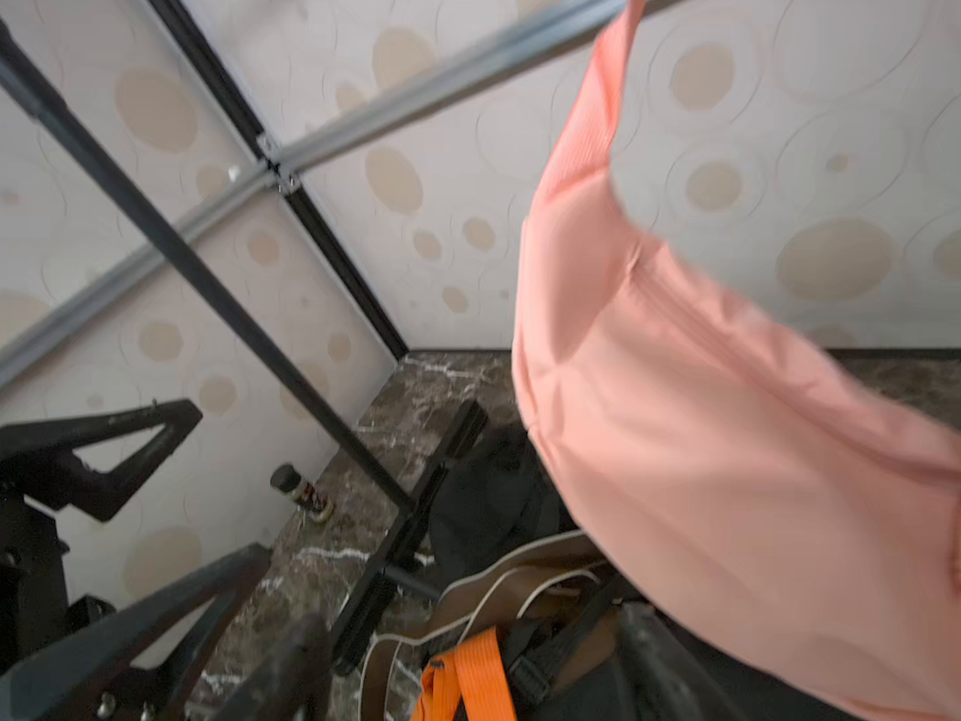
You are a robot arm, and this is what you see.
For alignment with the pink backpack @ (881, 556), the direction of travel is right.
Along the camera's viewing axis, the pink backpack @ (881, 556) is 0.18 meters out.
